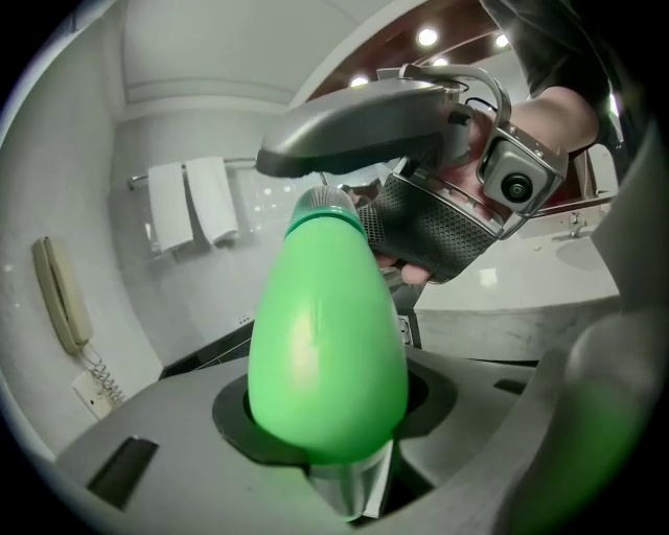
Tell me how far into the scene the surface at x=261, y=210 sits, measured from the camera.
Looks like 73.7 cm.
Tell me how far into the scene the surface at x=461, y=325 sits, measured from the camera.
Looks like 40.5 cm.
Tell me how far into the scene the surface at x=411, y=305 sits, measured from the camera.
Looks like 52.9 cm.
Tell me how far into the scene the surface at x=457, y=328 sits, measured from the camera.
Looks like 41.6 cm.
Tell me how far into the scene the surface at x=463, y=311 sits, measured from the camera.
Looks like 39.2 cm.
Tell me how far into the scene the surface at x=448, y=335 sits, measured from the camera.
Looks like 44.1 cm.
